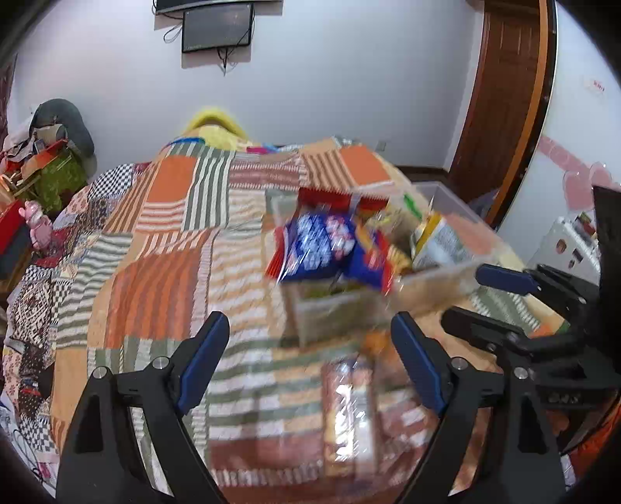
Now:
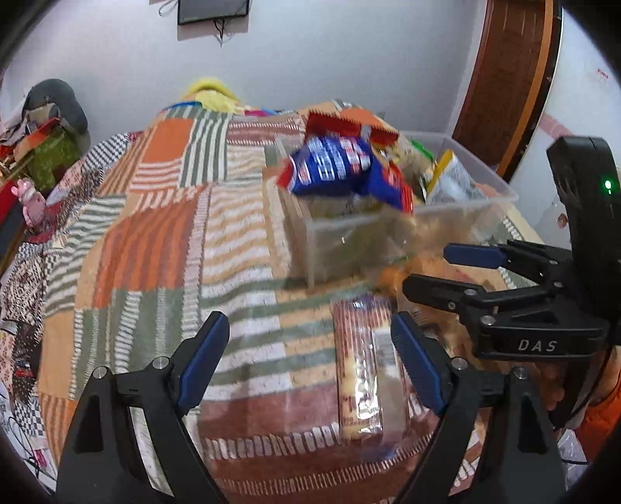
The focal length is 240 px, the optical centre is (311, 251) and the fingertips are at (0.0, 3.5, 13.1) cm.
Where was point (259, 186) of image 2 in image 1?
[258, 241]
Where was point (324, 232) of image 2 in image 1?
[310, 310]
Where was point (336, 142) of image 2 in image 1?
[324, 223]
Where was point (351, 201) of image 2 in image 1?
[336, 280]
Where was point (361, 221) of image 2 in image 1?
[343, 300]
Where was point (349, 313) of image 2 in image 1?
[334, 375]
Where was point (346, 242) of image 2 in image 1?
[332, 314]
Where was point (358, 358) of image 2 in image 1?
[339, 413]
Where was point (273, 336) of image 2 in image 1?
[269, 390]
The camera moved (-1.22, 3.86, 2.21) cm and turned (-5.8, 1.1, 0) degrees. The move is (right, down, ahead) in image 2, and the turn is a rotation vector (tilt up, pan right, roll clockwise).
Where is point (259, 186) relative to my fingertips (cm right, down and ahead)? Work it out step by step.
Same point in image 1: (258, 241)
Lens distortion: too large to triangulate
Estimated depth: about 30.4 cm
Right of the camera: about -6.8 cm
Down from the camera: about -8.6 cm
Offset = (right, down, depth) - fingertips = (-6.8, -8.6, 30.4) - (0.0, 3.5, 13.1) = (-6.8, -12.1, 17.3) cm
Is that point where the fingertips would close? no
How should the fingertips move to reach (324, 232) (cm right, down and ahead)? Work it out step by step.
Same point in image 1: (310, 310)
Lens distortion: small
With the camera's turn undone = (310, 310) rotated by (5.8, -1.1, 0) degrees = (305, 285)
Shift in y = 285 - 232 = 53 px
Pixels from centre = 285 - 251 = 34 px
Depth = (focal length * move down - pixels from centre * move ahead) / shift = (240 * 3.86 - 34 * 2.21) / 53 = (926.4 - 75.14) / 53 = 851.26 / 53 = 16.1 cm
Right of the camera = (x - centre x) * depth / focal length = (324 - 311) * 16.1 / 240 = 0.9 cm
Down from the camera = (y - centre y) * depth / focal length = (232 - 251) * 16.1 / 240 = -1.3 cm
Offset = (right, down, depth) - fingertips = (0.9, -1.3, 16.1) - (0.0, 3.5, 13.1) = (0.9, -4.8, 3.0) cm
Is that point where the fingertips would close? no
